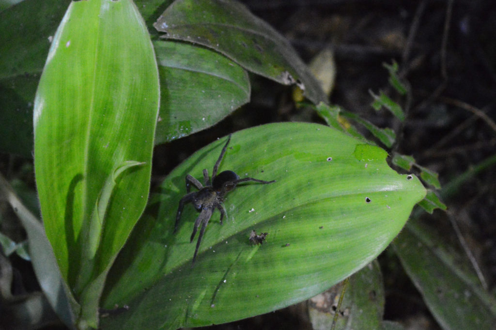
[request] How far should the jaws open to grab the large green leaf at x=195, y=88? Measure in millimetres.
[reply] Approx. 52 millimeters
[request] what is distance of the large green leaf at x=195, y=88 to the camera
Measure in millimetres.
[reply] Approx. 235 millimeters
